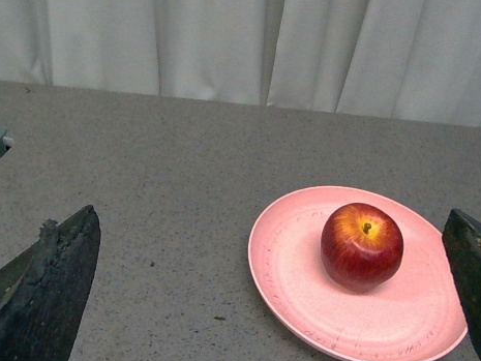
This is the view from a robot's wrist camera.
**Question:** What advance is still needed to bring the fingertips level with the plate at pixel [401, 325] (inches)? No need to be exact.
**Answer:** 7

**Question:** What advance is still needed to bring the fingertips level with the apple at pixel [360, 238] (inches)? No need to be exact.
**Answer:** 8

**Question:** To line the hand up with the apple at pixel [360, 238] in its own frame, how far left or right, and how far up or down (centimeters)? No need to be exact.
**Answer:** 11 right / 20 down

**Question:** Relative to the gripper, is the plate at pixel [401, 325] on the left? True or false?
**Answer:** False

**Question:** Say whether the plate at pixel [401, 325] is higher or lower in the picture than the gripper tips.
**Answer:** Lower

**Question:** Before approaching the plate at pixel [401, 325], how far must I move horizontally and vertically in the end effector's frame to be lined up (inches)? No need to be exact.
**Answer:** 6 right / 11 down

